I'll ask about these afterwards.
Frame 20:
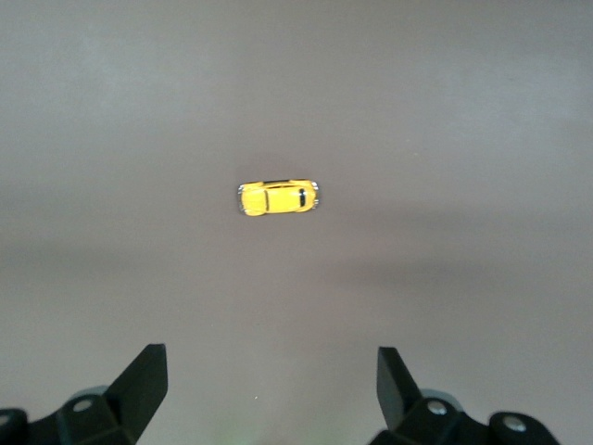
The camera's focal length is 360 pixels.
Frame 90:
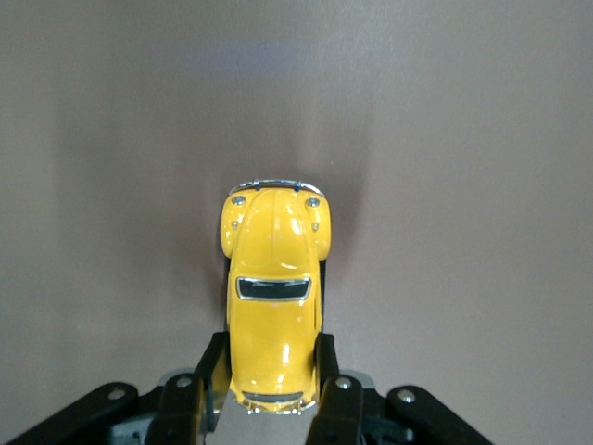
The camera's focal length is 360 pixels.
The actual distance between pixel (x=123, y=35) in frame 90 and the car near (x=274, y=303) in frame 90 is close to 4.9 inches.
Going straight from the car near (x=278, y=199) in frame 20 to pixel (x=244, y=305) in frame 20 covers 7.3 inches.
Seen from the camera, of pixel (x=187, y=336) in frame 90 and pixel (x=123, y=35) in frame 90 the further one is pixel (x=187, y=336) in frame 90.
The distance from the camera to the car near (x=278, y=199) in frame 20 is 19.6 inches.
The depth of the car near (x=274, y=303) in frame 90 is 5.6 inches.
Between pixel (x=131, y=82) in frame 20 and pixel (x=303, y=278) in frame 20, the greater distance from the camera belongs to pixel (x=303, y=278) in frame 20.
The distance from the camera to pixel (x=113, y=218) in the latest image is 6.1 inches.
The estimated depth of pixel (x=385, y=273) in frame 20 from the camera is 22.0 inches.
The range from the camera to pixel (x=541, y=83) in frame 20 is 19.7 inches.
